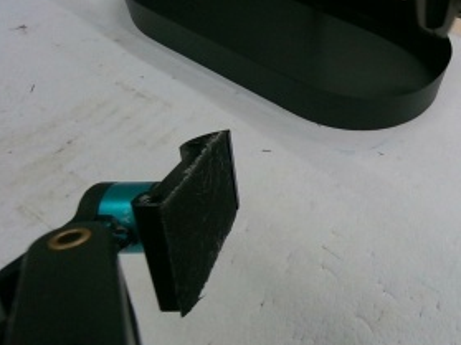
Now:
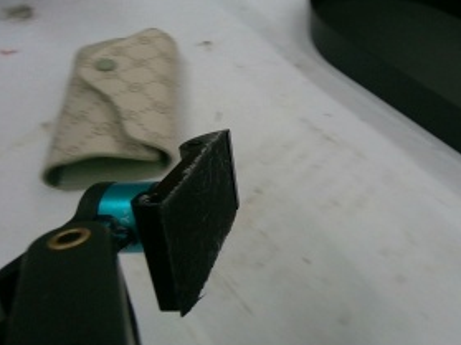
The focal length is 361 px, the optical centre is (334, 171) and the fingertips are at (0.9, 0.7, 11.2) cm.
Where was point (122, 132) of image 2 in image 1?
out of view
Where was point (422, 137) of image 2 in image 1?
[225, 85]
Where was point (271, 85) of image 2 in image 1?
[89, 57]
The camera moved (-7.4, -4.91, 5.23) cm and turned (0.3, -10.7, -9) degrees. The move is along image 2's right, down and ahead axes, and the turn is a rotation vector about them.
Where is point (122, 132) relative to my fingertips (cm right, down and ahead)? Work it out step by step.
Match in image 1: out of view, so can't triangulate
Depth ≈ 19.4 cm
Right of the camera = (x − centre x) × depth ÷ focal length = (122 − 334) × 19.4 ÷ 361 = -11.4 cm
Down from the camera = (y − centre y) × depth ÷ focal length = (132 − 171) × 19.4 ÷ 361 = -2.1 cm
From the fingertips = (right, down, depth) − fingertips = (-11.4, -2.1, 19.4) − (0.9, 0.7, 11.2) = (-12.3, -2.8, 8.2) cm
Is that point where the fingertips would close? no
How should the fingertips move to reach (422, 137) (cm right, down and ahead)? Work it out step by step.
Match in image 1: (225, 85)
Lens distortion: small
Corrected for the turn = (225, 85) rotated by (-0.3, 10.7, 9) degrees = (309, 80)
Disparity in x = 309 − 422 = -113 px
Pixels from centre = 309 − 334 = -25 px
Depth = (focal length × move right − pixels from centre × move ahead) ÷ disparity = (361 × (-7.4) − (-25) × 5.23) ÷ (-113) = (-2671.4 − (-130.75)) ÷ (-113) = -2540.65 ÷ (-113) = 22.5 cm
Right of the camera = (x − centre x) × depth ÷ focal length = (422 − 334) × 22.5 ÷ 361 = 5.5 cm
Down from the camera = (y − centre y) × depth ÷ focal length = (137 − 171) × 22.5 ÷ 361 = -2.1 cm
From the fingertips = (right, down, depth) − fingertips = (5.5, -2.1, 22.5) − (0.9, 0.7, 11.2) = (4.6, -2.8, 11.3) cm
Is that point where the fingertips would close? no
